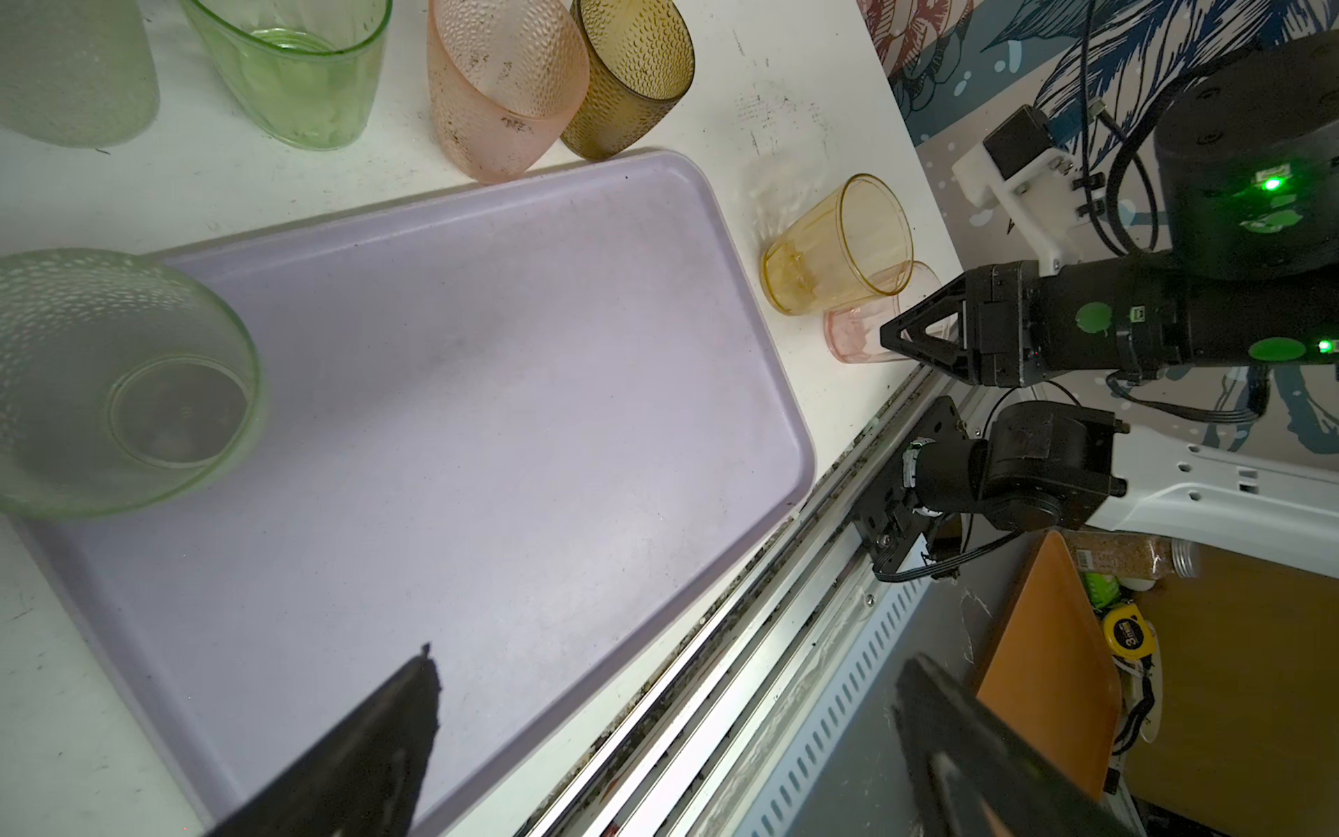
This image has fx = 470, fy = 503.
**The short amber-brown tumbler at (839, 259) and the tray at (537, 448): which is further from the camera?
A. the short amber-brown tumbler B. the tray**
A

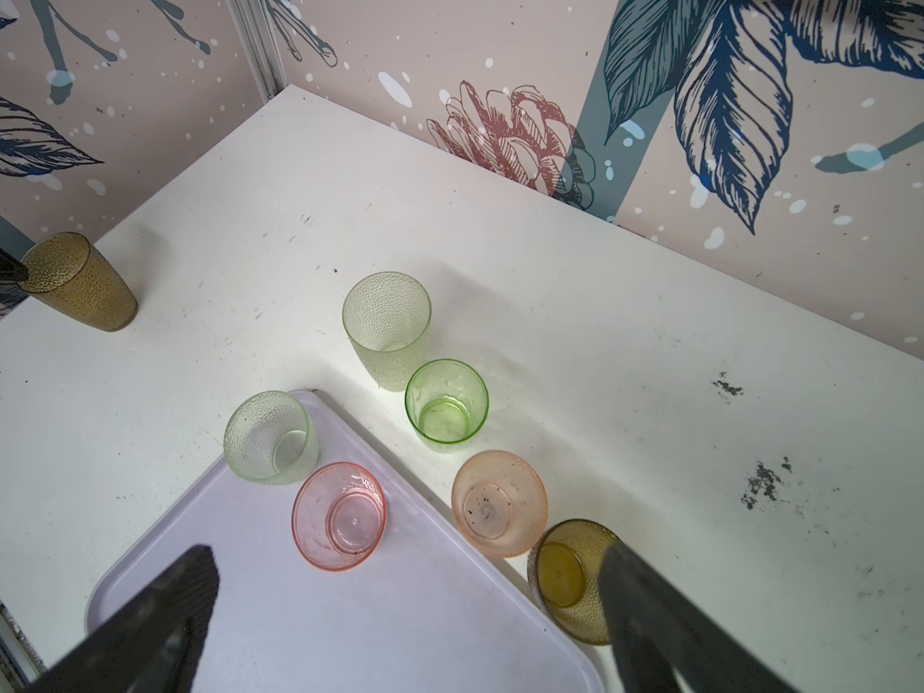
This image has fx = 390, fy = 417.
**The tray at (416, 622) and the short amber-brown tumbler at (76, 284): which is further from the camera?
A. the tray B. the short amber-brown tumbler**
B

